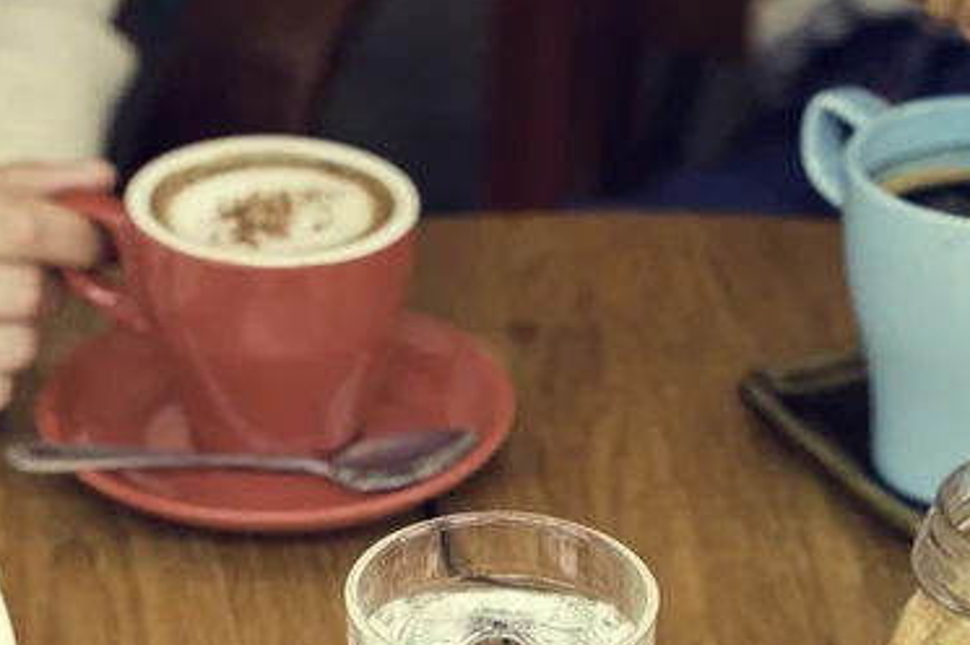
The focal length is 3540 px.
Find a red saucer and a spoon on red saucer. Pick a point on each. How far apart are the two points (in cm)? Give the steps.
Red saucer: at (248, 498), depth: about 105.1 cm
Spoon on red saucer: at (339, 466), depth: about 105.7 cm
Difference across the image: about 2.8 cm
Depth difference = 105.7 - 105.1 = 0.6 cm
Total distance = sqrt(difference across the image^2 + depth difference^2) = sqrt(2.8^2 + 0.6^2) = 2.9 cm
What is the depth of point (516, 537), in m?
0.901
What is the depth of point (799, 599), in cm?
104.0
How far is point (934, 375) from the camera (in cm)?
105.5
